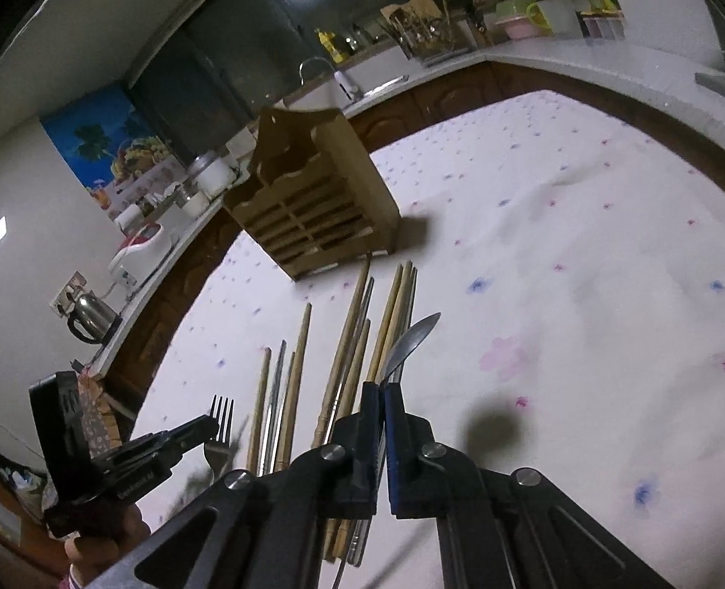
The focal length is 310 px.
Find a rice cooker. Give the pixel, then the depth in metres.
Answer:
(140, 258), 1.084 metres

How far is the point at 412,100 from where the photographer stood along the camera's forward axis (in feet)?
3.538

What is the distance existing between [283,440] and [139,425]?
1.171 ft

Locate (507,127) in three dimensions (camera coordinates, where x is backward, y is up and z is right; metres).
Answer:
(-0.368, 0.248, 0.208)

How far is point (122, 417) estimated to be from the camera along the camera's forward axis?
84.9cm

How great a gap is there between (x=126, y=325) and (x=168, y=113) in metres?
1.939

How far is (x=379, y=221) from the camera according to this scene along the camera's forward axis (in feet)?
0.939

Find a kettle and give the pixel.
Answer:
(86, 312)

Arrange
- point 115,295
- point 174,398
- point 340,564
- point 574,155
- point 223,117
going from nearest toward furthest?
point 340,564 < point 574,155 < point 174,398 < point 115,295 < point 223,117

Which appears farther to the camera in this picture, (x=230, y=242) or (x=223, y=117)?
(x=223, y=117)

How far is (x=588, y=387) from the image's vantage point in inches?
4.62

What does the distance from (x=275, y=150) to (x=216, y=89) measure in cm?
214.5

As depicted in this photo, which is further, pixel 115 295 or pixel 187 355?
pixel 115 295

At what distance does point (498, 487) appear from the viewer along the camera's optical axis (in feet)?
0.202

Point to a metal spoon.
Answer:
(413, 342)

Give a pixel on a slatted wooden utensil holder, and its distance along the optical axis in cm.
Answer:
(316, 212), 28.4 cm

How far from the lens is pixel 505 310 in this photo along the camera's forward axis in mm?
180

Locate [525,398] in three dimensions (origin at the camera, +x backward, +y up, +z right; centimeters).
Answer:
(-13.5, -5.2, 8.3)

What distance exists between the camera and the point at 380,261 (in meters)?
0.297

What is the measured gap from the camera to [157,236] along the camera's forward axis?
3.760ft

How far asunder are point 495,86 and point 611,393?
130.2cm
